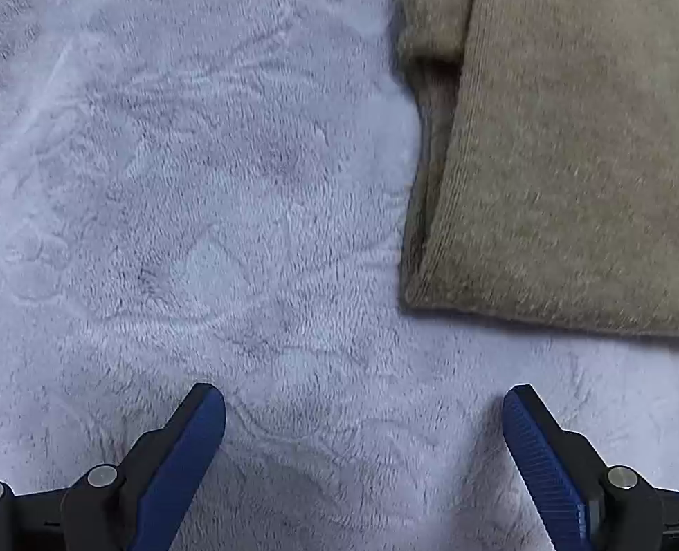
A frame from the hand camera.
the folded olive-brown knit sweater at [635, 135] distance from viewpoint: 117 mm
real distance point [68, 295] to the pale lavender fleece blanket at [81, 148]: 42 mm
the folded olive-brown knit sweater at [635, 135] distance from point [66, 238]: 187 mm
line length point [105, 507] to point [85, 99]: 110 mm
true distance point [675, 232] to point [280, 231]: 138 mm
point [105, 507] or point [675, 232] nearer camera: point [105, 507]
depth of the pale lavender fleece blanket at [81, 148]: 104 mm
